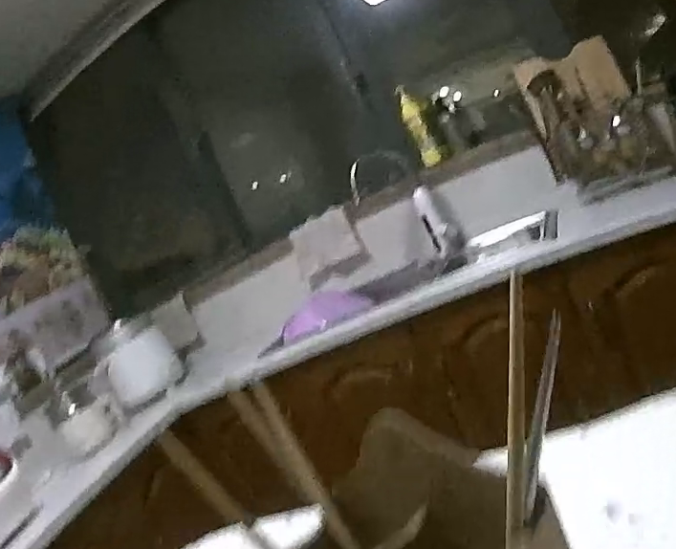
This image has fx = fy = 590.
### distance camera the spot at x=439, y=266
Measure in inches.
62.9 inches

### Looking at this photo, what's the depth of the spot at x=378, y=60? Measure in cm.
191.0 centimeters

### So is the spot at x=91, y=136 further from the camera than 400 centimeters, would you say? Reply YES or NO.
NO

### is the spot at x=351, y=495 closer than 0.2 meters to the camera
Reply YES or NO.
NO

